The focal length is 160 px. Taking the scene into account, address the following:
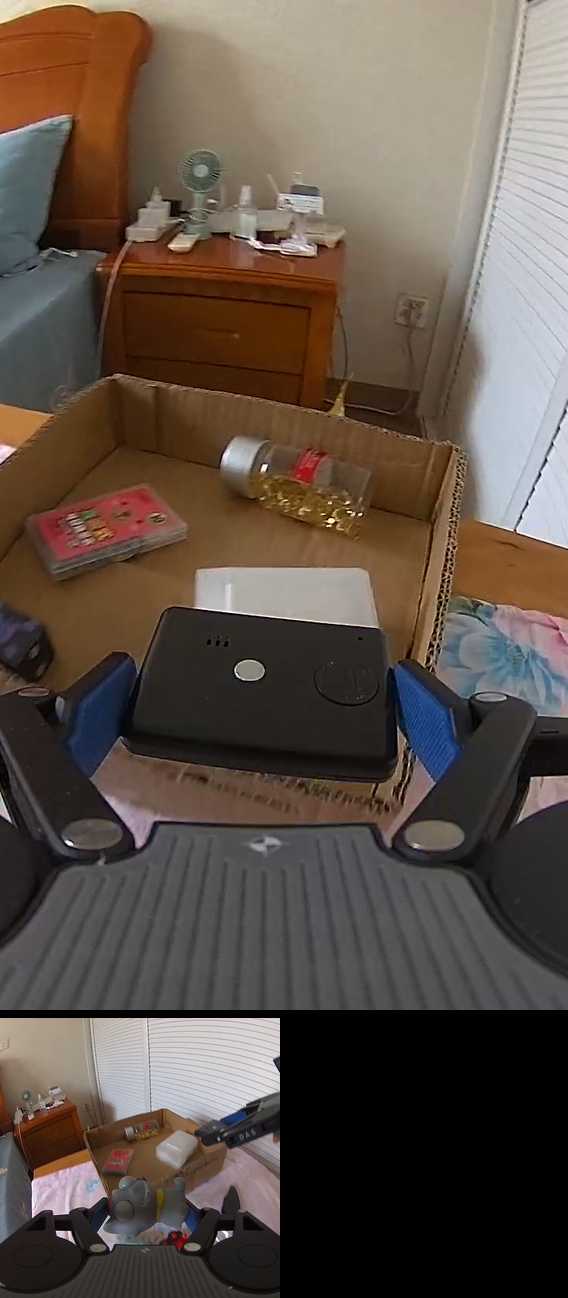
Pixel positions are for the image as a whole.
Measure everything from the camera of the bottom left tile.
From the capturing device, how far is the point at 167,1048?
23.02 inches

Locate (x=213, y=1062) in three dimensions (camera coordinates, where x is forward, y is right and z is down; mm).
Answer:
(462, 263, -349)

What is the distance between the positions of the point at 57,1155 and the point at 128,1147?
0.899 metres

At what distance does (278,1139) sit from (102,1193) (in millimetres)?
338

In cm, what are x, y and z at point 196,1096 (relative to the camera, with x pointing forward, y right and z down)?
(60.4, 23.2, -25.9)

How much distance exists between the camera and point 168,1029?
52.2cm

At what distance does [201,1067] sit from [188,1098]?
15.8cm

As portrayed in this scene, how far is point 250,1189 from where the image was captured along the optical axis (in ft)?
0.968

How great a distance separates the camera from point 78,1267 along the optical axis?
0.045 m

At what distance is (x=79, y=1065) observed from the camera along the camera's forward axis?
3.996 ft

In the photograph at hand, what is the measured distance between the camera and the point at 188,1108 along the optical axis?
667 mm

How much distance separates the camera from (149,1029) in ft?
1.954

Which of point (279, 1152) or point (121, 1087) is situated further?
point (121, 1087)

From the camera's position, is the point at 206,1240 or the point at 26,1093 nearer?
the point at 206,1240

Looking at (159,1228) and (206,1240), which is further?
(159,1228)

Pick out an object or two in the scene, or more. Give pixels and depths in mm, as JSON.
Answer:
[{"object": "grey toy", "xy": [145, 1207], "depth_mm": 119}, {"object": "pink floral cloth", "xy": [65, 1182], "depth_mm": 360}]

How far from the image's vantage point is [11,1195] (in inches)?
19.01

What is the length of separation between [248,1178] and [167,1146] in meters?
0.215
